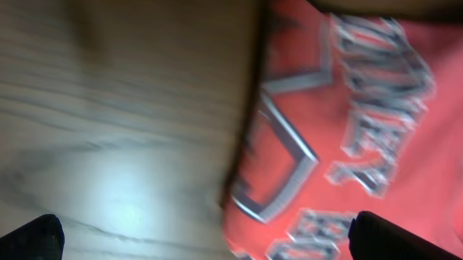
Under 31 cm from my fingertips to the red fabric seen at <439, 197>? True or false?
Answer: true
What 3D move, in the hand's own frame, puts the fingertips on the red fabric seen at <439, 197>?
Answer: right by 16.6 cm; down by 7.1 cm; forward by 9.9 cm
